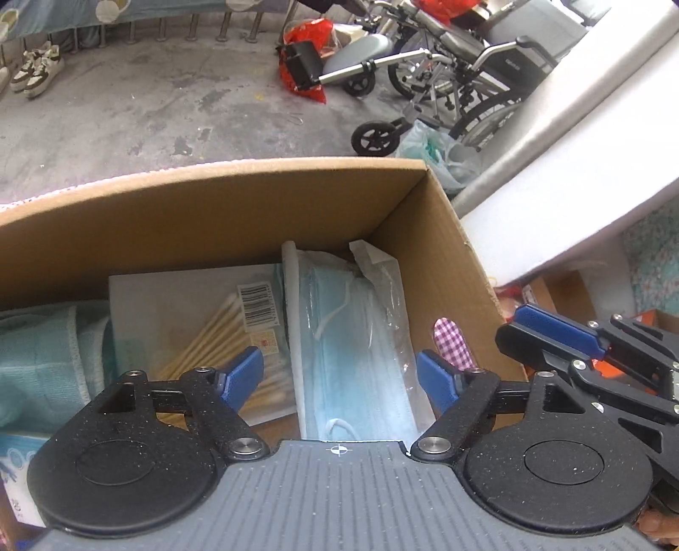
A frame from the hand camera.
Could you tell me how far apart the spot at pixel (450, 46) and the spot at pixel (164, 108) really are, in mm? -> 961
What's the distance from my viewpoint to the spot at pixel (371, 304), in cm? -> 26.5
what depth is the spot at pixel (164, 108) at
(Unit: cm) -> 85.7
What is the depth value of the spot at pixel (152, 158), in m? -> 0.782
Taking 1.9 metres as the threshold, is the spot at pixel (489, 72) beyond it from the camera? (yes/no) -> No
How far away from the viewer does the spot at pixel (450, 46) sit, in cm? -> 74.4
